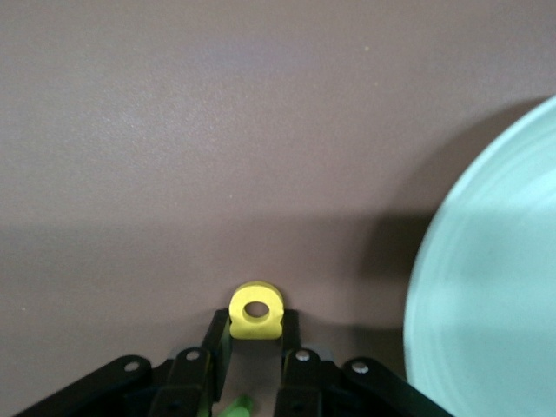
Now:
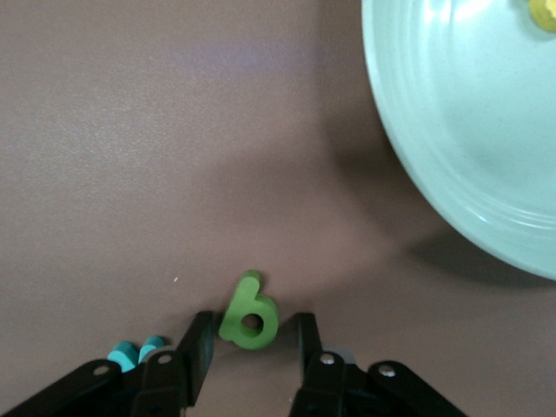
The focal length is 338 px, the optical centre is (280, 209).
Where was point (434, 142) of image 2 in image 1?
[444, 361]
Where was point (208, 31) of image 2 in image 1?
[285, 192]
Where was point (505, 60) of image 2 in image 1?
[529, 312]
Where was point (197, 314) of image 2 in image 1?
on the gripper
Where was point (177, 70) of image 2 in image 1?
[248, 213]
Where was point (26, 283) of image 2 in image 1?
[50, 331]
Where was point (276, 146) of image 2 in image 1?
[307, 304]
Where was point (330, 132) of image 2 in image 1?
[357, 310]
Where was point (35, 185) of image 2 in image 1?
[93, 256]
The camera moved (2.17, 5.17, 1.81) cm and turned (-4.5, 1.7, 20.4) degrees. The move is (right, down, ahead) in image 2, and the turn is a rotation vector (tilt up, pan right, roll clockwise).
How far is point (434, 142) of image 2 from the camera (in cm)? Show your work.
In image 1: (444, 361)
Lens distortion: small
With the camera's turn undone = (444, 361) rotated by (4.5, -1.7, -20.4) degrees = (464, 267)
Shift in y = 267 - 142 = 125 px
Pixels from centre = 267 - 209 = 58 px
Depth = (focal length * move down - pixels from centre * move ahead) / shift = (338 * 5.17 - 58 * 1.81) / 125 = (1747.46 - 104.98) / 125 = 1642.48 / 125 = 13.1 cm
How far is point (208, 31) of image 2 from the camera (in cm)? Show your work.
In image 1: (285, 192)
Lens distortion: small
With the camera's turn undone = (285, 192) rotated by (4.5, -1.7, -20.4) degrees = (264, 167)
Shift in y = 167 - 31 = 136 px
Pixels from centre = 167 - 209 = -42 px
Depth = (focal length * move down - pixels from centre * move ahead) / shift = (338 * 5.17 - (-42) * 1.81) / 136 = (1747.46 - (-76.02)) / 136 = 1823.48 / 136 = 13.4 cm
